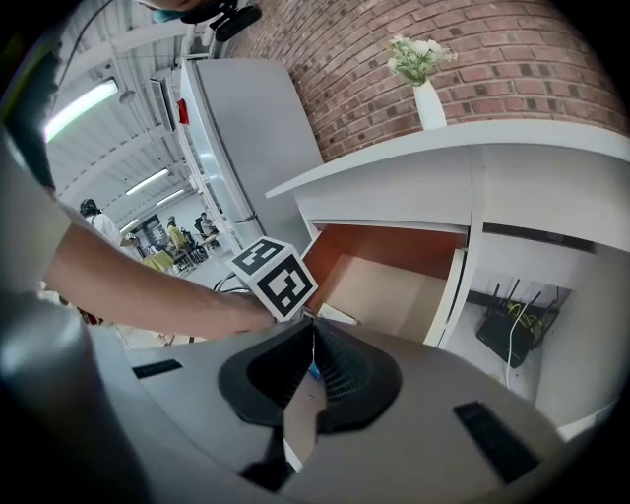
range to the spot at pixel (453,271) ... 137 mm
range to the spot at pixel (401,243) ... 221 mm
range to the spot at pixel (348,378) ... 61 mm
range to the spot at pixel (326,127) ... 716 mm
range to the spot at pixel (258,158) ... 572 mm
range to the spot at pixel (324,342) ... 83 mm
